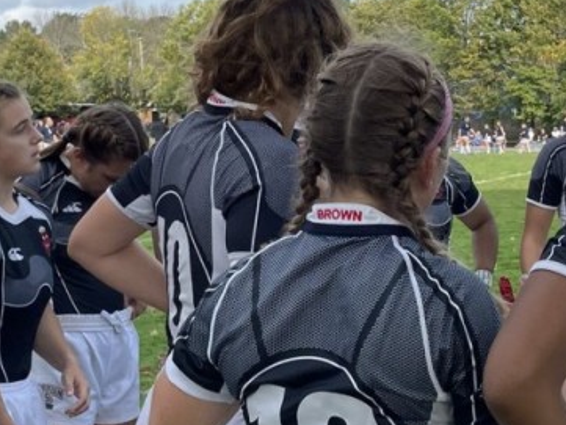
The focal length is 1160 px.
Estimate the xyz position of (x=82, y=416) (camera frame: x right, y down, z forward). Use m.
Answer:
(-0.89, 0.91, 5.26)

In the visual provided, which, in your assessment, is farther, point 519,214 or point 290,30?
point 519,214

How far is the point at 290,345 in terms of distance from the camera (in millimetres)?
2064

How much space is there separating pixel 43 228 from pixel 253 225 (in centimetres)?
195

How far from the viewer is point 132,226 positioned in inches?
141

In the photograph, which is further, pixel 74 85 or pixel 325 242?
pixel 74 85

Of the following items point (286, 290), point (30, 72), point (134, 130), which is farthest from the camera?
point (30, 72)

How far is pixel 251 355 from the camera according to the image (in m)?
2.09

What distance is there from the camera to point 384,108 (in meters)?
2.10

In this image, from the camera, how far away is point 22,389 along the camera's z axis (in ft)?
14.9

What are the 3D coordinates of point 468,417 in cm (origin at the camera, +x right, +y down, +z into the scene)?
(33, 36, 203)

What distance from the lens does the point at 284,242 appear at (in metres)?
2.17

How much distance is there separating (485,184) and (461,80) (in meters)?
45.8

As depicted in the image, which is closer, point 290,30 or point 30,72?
point 290,30

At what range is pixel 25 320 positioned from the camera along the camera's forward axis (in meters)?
4.45

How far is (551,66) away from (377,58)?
2762 inches

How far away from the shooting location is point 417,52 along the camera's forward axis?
2.26m

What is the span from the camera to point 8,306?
437 centimetres

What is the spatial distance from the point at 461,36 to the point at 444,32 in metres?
1.20

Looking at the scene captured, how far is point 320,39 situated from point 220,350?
4.08ft

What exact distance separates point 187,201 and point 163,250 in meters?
0.25

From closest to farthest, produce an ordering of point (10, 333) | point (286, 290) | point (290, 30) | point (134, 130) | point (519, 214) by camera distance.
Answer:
point (286, 290)
point (290, 30)
point (10, 333)
point (134, 130)
point (519, 214)

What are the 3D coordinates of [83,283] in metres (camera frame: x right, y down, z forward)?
(-0.93, 0.33, 5.49)
